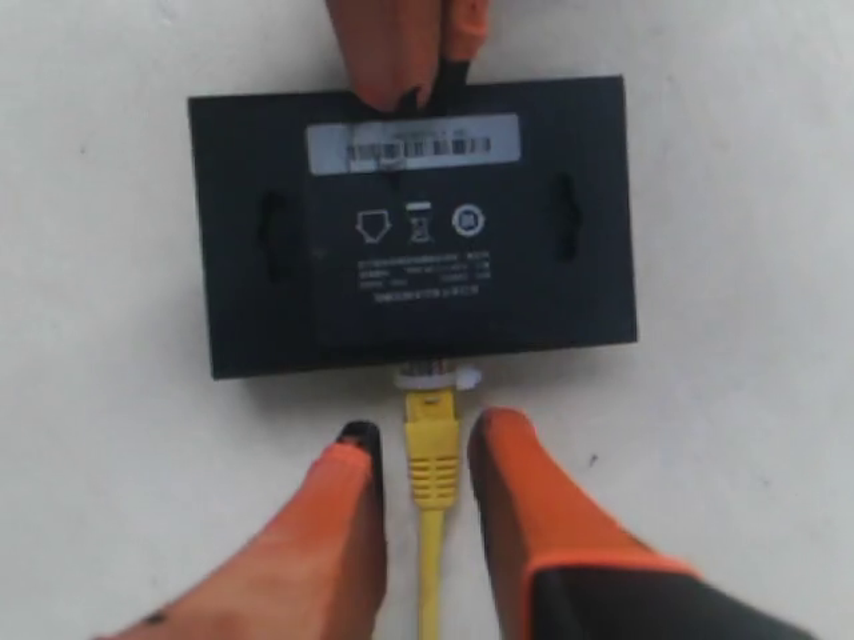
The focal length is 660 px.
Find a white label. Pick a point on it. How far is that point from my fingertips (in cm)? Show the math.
Where the fingertips would meet: pixel (433, 480), depth ≈ 12.0 cm
White label: pixel (437, 143), depth ≈ 13.1 cm
Ahead = object depth − fingertip depth = 13.1 − 12.0 = 1.1 cm
Right of the fingertips ≈ 0.1 cm
Down from the fingertips ≈ -6.4 cm
Straight-line distance = √(ahead² + right² + down²) = √(1.1² + 0.1² + (-6.4)²) = 6.5 cm
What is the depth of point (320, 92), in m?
0.128
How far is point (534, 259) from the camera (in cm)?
13.4
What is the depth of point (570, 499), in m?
0.086
